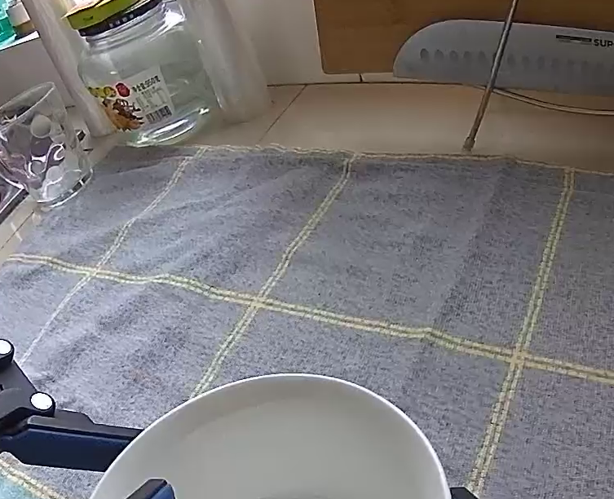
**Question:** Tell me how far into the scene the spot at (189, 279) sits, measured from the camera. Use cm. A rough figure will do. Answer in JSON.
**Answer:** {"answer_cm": 38}

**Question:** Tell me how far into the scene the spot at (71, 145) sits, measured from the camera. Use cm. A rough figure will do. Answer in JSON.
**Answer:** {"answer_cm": 51}

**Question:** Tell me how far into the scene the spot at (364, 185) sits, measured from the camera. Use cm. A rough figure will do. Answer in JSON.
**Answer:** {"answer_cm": 41}

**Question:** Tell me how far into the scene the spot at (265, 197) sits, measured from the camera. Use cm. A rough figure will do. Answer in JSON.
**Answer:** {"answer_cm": 42}

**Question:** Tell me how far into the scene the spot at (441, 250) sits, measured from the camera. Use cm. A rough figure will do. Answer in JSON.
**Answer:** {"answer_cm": 35}

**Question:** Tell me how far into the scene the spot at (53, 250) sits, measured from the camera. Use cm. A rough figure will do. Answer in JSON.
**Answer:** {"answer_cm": 46}

